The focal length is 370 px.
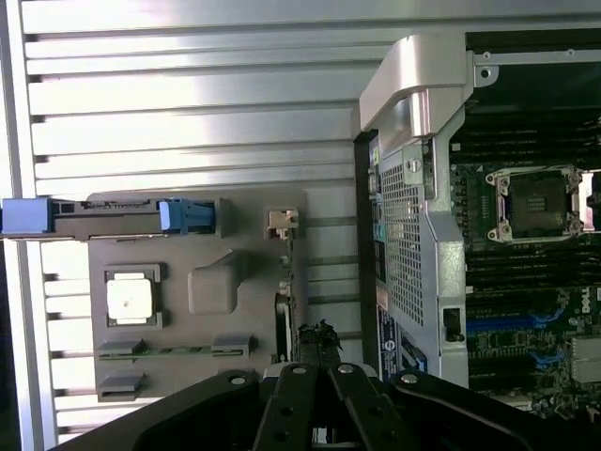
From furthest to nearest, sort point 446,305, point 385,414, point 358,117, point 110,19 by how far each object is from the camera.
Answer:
point 110,19, point 358,117, point 446,305, point 385,414

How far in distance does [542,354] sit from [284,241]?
286 millimetres

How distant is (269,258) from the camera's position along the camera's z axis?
1.225ft

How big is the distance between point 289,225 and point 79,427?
0.334m

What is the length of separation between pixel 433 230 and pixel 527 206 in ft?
0.684

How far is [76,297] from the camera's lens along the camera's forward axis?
0.374 m

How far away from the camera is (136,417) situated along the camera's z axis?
0.082 m

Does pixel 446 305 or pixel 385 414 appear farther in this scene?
pixel 446 305

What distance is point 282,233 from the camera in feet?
0.968

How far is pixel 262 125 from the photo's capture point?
373mm

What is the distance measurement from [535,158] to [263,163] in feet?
0.888

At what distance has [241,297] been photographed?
37.4 centimetres

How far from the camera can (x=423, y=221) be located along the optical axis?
22.8 cm

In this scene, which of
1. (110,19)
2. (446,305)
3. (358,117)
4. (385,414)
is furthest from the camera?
(110,19)

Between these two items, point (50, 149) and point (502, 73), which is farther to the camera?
point (50, 149)

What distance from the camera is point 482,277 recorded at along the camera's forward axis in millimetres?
364

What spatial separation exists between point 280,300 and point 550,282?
27.3 cm

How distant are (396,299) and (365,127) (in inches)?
5.67

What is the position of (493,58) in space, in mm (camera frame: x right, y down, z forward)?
(111, -98, 210)

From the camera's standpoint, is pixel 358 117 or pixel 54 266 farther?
pixel 54 266

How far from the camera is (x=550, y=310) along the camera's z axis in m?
0.369

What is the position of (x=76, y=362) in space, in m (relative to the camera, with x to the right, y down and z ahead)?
(-0.230, 0.137, 0.378)

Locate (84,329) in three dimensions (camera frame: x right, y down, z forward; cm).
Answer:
(-22.0, 10.2, 37.6)
